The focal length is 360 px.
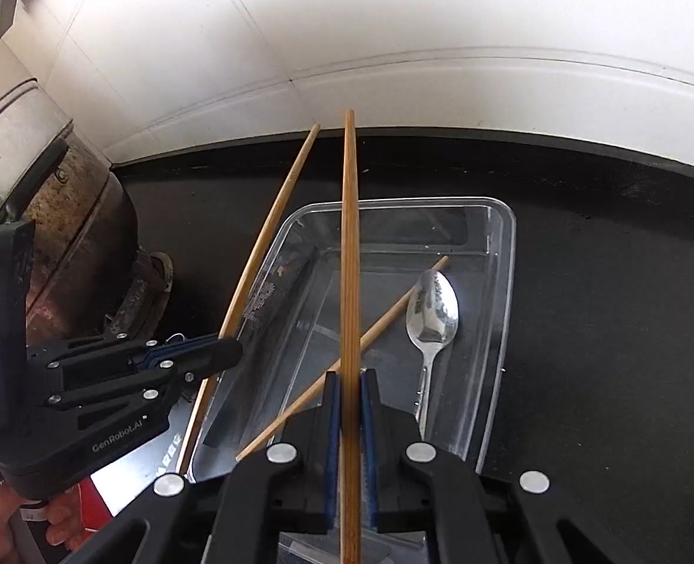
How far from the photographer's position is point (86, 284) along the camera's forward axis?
0.329 metres

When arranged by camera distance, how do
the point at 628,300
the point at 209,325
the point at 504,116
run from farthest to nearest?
the point at 209,325 → the point at 504,116 → the point at 628,300

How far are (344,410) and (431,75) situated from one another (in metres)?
0.317

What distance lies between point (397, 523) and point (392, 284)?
265 millimetres

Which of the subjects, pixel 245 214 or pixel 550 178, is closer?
pixel 550 178

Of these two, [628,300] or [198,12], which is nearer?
[628,300]

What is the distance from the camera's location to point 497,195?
33.3 cm

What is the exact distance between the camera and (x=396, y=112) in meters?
0.365

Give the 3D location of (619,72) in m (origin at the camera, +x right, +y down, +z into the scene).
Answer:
(0.220, -0.174, 0.195)

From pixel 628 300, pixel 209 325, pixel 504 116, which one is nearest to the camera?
pixel 628 300

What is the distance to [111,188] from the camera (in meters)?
0.354

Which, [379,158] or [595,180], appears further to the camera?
[379,158]

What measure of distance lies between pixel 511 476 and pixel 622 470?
84 millimetres

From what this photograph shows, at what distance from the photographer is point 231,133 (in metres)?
0.533

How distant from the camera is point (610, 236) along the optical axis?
262 millimetres

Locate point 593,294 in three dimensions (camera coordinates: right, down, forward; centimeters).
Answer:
(19.8, 0.8, 24.5)

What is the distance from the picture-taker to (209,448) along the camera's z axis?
0.915 ft

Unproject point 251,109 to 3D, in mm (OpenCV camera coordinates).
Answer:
(-135, -245, 463)

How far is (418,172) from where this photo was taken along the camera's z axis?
15.36 inches

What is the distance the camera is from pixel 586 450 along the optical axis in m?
0.189

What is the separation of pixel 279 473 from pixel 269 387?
0.252 metres

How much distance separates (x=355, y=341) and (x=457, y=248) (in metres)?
0.214

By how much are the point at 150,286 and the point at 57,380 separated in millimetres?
302
